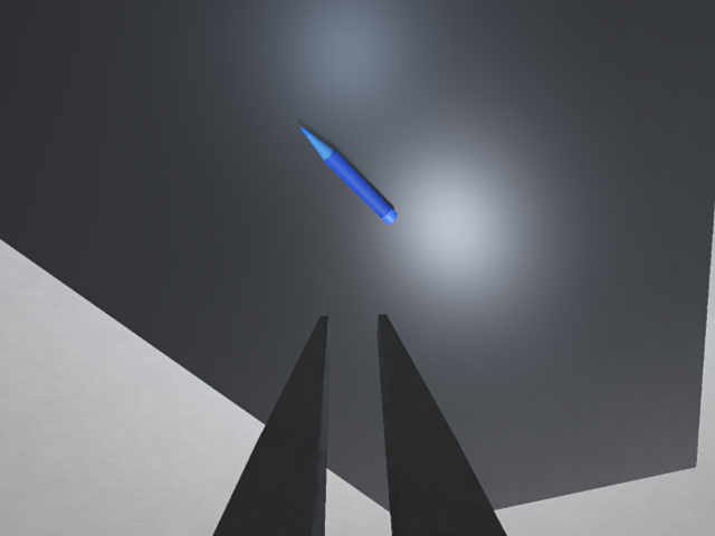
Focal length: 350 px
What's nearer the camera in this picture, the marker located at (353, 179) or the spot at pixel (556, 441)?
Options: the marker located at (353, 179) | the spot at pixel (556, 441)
the marker located at (353, 179)
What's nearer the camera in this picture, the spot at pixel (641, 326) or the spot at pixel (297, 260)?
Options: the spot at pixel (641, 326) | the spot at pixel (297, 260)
the spot at pixel (297, 260)
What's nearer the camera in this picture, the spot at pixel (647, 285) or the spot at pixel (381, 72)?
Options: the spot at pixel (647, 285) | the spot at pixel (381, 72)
the spot at pixel (381, 72)
